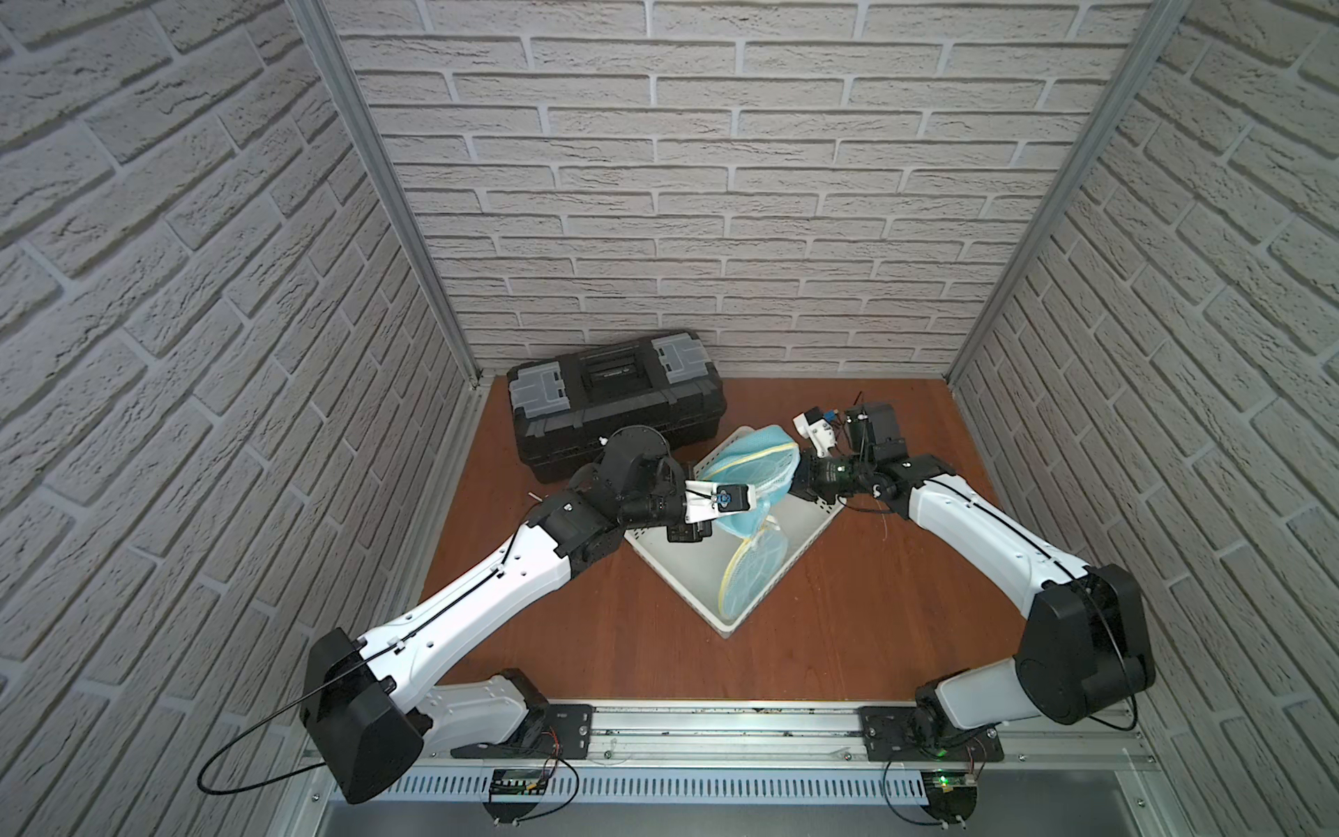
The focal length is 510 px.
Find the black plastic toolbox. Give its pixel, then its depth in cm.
(563, 413), 93.0 cm
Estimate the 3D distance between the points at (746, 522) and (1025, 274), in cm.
78.7
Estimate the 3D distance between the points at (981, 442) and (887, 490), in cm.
69.3
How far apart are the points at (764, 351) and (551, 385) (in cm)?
53.1
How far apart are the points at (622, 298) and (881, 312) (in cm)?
57.9
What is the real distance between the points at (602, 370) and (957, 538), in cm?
67.3
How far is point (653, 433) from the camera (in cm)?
55.4
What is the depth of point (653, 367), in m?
1.00
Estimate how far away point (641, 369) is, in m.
0.99
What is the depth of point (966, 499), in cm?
56.4
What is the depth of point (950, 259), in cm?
102.9
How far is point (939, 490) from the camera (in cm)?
58.3
